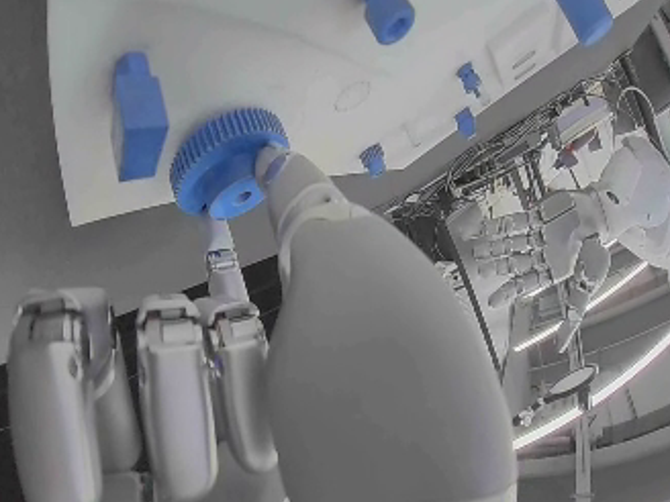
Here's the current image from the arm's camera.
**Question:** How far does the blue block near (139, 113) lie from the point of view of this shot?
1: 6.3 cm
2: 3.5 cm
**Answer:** 1

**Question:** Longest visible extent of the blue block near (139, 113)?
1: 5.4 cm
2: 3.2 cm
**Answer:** 2

